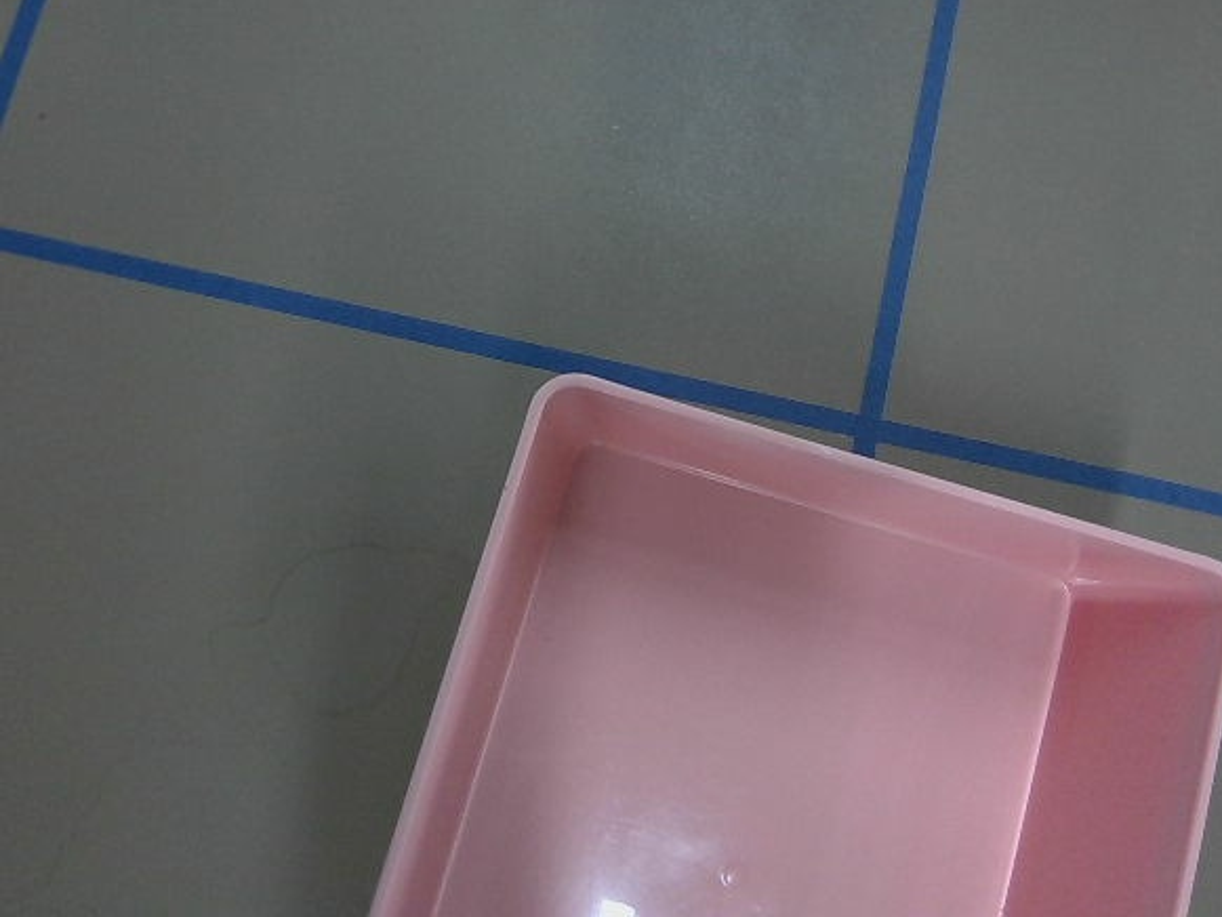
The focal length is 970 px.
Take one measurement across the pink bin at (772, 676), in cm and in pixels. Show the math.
Real span ≈ 24.6 cm
Edge pixels: (457, 639), (1194, 854)
Apparent span = √((1194 − 457)² + (854 − 639)²) = 768 px
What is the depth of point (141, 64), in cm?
43.3
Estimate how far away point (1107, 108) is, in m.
0.454
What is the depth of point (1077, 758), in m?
0.382
